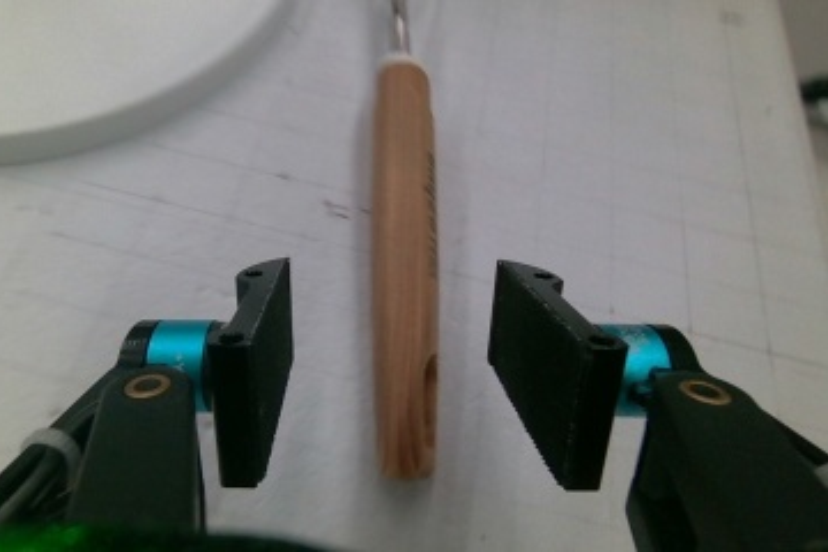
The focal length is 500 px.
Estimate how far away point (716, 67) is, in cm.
20.2
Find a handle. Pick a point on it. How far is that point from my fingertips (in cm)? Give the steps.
Where the fingertips would meet: pixel (387, 309), depth: about 11.4 cm
Handle: pixel (405, 231), depth: about 13.6 cm
Forward = object depth - fingertip depth = 13.6 - 11.4 = 2.2 cm
Right of the fingertips: about 0.7 cm
Down from the fingertips: about -2.0 cm
Distance = sqrt(forward^2 + right^2 + down^2) = sqrt(2.2^2 + 0.7^2 + (-2.0)^2) = 3.1 cm
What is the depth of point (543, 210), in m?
0.165
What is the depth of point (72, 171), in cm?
16.0
